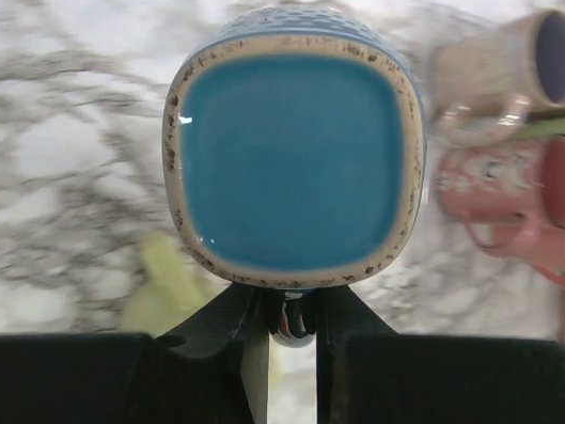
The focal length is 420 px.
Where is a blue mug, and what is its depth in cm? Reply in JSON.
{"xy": [295, 144], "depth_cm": 8.5}
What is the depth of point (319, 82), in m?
0.082
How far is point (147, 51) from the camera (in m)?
0.298
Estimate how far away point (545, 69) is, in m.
0.396
